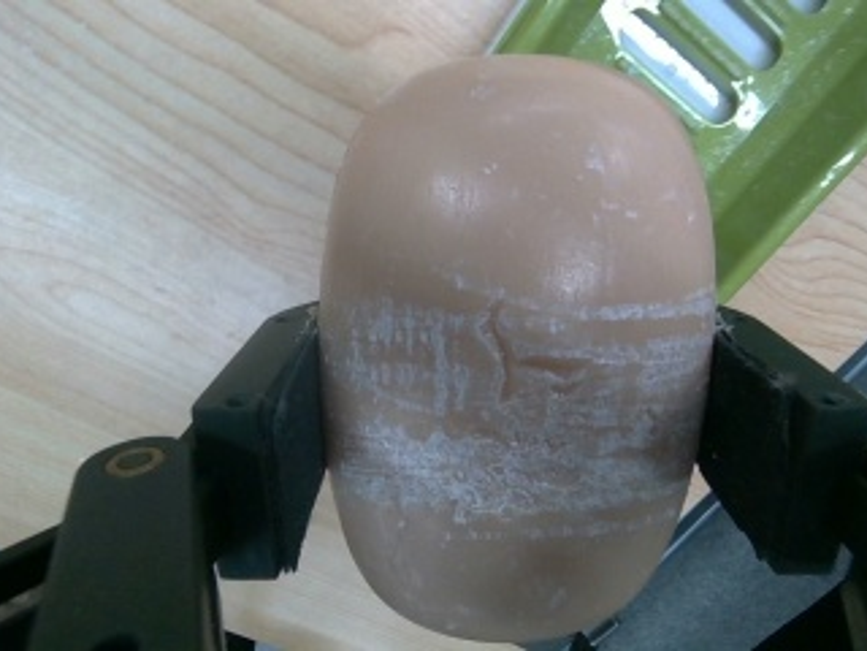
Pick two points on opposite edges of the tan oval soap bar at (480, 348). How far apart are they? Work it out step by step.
True span ≈ 4.7 cm
Endpoints: (323, 348), (708, 348)
Span in the image = 708 - 323 = 385 px
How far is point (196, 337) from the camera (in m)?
0.20
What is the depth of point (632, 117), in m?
0.07
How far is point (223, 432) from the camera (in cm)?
6.3
